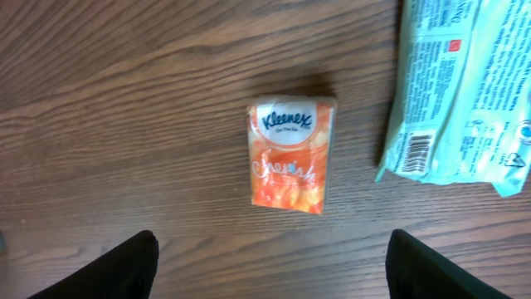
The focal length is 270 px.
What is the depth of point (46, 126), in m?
0.247
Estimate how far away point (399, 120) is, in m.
0.146
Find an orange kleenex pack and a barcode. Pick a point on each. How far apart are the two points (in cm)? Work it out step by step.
Orange kleenex pack: at (290, 127), depth ≈ 15.6 cm
Barcode: at (419, 144), depth ≈ 14.7 cm
Gap in the image plane ≈ 7.0 cm
Depth gap = 15.6 - 14.7 = 0.9 cm
Straight-line distance = √(gap in the image plane² + depth gap²) = √(7.0² + 0.9²) = 7.1 cm
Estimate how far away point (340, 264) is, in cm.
22.2
